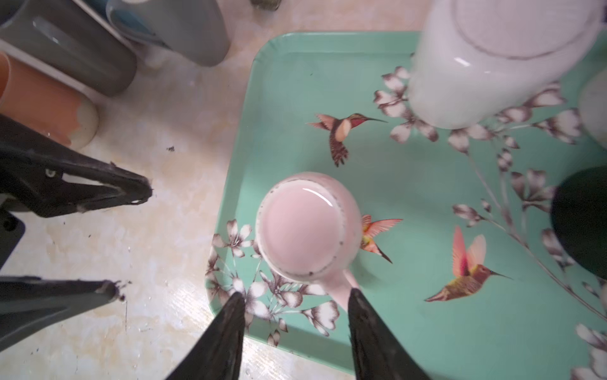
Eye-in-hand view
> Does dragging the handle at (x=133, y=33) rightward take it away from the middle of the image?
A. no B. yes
A.
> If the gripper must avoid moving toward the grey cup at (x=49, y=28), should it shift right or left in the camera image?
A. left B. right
B.
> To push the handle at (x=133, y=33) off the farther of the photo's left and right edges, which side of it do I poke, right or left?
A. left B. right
A.
